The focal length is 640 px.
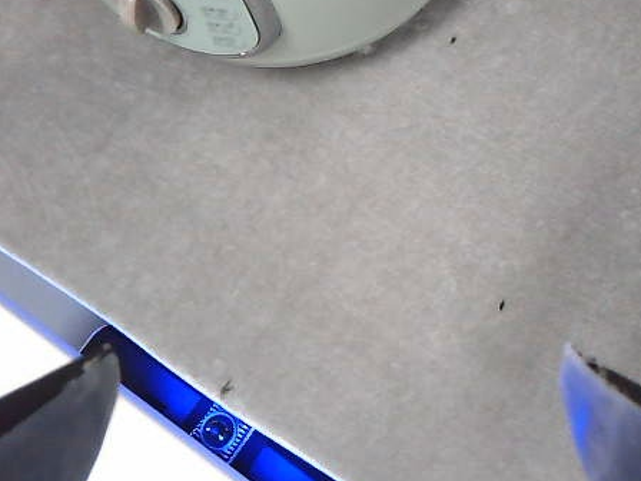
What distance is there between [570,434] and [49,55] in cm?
38.9

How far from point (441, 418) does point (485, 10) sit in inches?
9.78

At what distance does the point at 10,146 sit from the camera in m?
0.415

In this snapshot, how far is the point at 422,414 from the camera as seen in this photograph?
13.94 inches

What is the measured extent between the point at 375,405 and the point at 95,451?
254 millimetres

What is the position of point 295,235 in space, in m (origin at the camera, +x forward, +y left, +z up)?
(0.384, 0.015, 0.003)

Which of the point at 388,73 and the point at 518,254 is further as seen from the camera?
the point at 388,73

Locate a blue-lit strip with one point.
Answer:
(229, 433)

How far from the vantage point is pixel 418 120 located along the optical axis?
1.277 ft

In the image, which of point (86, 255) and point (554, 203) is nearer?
point (554, 203)

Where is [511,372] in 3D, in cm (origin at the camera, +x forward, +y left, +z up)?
(35.3, -10.6, -7.3)

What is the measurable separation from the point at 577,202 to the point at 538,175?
0.088ft

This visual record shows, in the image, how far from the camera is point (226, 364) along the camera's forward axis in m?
0.372

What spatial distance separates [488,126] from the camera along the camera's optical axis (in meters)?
0.383

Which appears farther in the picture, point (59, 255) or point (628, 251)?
point (59, 255)

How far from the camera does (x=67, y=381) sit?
0.110m

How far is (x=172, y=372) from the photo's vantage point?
1.237ft

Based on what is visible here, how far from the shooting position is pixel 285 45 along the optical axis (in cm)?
35.4
